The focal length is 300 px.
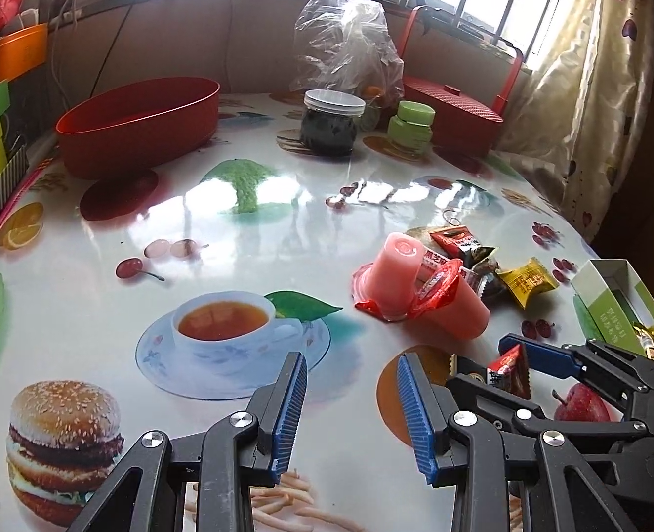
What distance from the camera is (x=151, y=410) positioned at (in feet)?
0.40

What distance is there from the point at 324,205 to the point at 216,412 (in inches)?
7.20

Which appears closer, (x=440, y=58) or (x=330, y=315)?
(x=330, y=315)

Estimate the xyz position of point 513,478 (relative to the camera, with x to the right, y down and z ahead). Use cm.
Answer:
(5.0, 5.8, 5.6)

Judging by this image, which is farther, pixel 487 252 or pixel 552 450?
pixel 487 252

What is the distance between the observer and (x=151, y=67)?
37.9 centimetres

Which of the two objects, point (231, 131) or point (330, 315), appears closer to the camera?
point (330, 315)

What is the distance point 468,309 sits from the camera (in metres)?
0.16

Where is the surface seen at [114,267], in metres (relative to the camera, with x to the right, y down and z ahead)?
(-0.147, -0.002, 0.173)

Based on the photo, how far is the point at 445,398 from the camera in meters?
0.09

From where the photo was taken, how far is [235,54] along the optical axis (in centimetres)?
42.3

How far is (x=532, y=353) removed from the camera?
0.16m

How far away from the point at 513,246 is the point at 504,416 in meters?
0.22

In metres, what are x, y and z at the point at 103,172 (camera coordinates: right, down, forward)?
(-0.224, -0.096, 0.233)

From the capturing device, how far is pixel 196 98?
0.35m

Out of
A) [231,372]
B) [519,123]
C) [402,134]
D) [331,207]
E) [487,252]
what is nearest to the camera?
[231,372]

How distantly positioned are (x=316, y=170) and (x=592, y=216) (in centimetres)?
75.2

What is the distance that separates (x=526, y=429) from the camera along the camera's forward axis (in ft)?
0.28

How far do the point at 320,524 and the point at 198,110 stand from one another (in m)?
0.35

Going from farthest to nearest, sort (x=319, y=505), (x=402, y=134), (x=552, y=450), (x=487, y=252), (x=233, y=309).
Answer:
(x=402, y=134)
(x=487, y=252)
(x=233, y=309)
(x=319, y=505)
(x=552, y=450)

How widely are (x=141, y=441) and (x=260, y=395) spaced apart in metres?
0.04

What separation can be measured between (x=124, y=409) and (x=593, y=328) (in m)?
0.39

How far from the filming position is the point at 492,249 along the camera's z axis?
0.712 feet
